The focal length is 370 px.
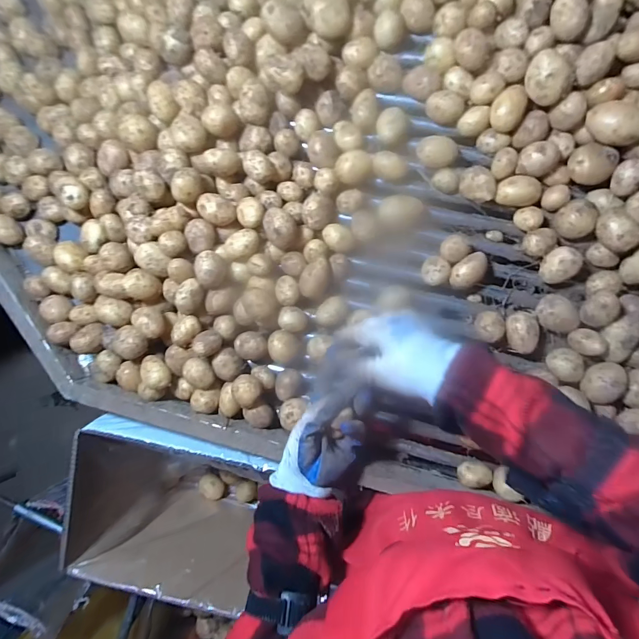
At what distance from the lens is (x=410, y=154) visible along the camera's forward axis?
533mm

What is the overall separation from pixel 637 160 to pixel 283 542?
60.2cm

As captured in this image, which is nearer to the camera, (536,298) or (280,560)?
(280,560)

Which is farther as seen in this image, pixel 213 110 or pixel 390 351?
pixel 213 110

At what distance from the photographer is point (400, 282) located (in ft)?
1.731

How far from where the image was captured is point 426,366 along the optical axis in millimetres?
372

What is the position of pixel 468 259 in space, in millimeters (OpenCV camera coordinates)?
(200, -81, 493)

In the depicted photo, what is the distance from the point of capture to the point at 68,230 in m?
0.613

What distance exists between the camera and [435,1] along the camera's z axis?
1.674 ft

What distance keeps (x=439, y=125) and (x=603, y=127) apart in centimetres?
19.2

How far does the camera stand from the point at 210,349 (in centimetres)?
50.8

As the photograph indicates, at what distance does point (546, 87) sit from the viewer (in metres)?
0.436

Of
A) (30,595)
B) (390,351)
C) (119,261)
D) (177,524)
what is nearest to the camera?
(390,351)

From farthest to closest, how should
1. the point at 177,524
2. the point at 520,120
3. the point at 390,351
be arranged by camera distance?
the point at 177,524, the point at 520,120, the point at 390,351

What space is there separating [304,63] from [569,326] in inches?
19.55

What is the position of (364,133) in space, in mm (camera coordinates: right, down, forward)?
(65, -269, 532)

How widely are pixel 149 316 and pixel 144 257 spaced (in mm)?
82

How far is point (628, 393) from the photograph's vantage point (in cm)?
46.9

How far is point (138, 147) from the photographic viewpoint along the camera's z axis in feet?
1.708

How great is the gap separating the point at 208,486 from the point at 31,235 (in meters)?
0.584

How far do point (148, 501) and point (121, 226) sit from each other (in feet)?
1.768

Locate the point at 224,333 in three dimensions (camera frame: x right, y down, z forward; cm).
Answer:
(-13.7, 2.0, 53.0)

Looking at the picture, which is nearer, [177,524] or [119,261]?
[119,261]
